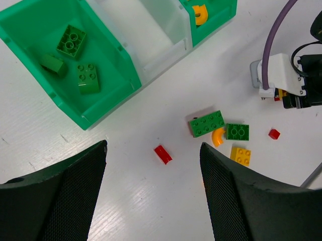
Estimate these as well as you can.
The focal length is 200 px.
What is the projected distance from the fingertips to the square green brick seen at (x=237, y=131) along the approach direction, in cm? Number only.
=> 14.8
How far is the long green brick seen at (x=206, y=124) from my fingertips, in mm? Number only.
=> 227
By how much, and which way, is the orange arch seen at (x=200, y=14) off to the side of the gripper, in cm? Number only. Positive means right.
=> 8.1
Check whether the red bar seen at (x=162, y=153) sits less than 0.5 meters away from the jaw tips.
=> Yes
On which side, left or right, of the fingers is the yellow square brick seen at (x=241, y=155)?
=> right
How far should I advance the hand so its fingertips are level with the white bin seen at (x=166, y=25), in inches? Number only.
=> 11.2
